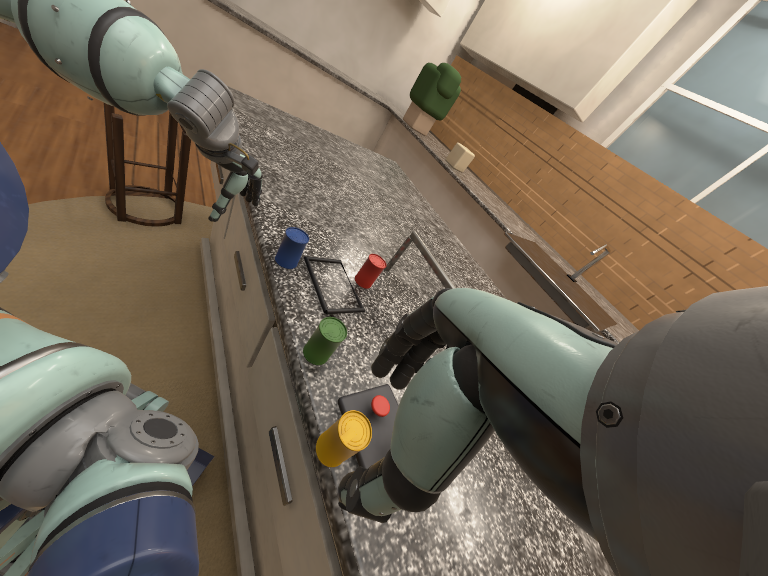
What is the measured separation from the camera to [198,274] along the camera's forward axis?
1.580 m

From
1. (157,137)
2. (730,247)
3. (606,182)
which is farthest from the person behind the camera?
(606,182)

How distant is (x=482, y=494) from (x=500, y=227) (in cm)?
215.3

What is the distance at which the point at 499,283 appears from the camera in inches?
96.38

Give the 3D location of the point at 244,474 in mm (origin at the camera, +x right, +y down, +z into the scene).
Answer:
(-541, 724, 1056)

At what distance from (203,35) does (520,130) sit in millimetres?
3150

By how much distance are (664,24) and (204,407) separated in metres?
4.214

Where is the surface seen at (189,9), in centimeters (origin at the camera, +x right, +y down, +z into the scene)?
(-157.6, -225.7, 220.5)

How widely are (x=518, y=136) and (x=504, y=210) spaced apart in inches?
36.36

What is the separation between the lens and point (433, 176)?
3.041 meters

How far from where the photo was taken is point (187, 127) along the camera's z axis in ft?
1.182

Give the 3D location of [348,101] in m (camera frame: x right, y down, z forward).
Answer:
(-0.422, -2.215, 3.232)

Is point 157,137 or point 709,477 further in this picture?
point 157,137

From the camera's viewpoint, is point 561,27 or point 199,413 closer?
point 199,413

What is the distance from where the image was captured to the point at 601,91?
252.1 centimetres

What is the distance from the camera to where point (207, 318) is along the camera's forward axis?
1438mm

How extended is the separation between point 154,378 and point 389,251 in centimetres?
112.6

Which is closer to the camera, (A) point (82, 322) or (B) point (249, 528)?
(B) point (249, 528)

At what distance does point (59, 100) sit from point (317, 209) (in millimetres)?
2489

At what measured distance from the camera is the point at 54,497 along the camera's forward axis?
0.268 metres

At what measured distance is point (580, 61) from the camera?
2.526 meters

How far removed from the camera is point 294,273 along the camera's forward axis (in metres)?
0.693

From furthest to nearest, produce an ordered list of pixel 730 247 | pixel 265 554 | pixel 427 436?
pixel 730 247, pixel 265 554, pixel 427 436
